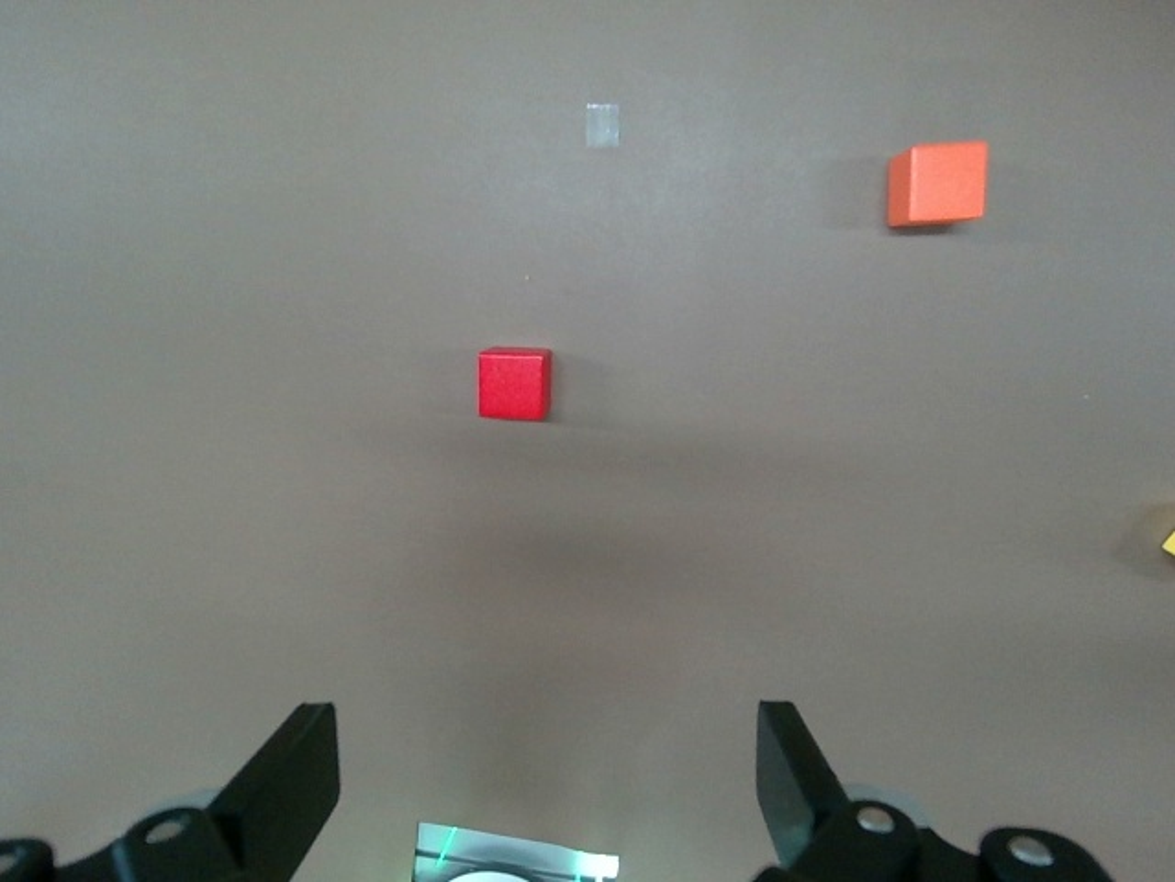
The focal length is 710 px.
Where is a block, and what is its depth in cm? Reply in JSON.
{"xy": [937, 179], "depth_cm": 47.8}
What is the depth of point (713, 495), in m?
0.592
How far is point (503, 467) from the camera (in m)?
0.601
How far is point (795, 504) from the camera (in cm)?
58.7
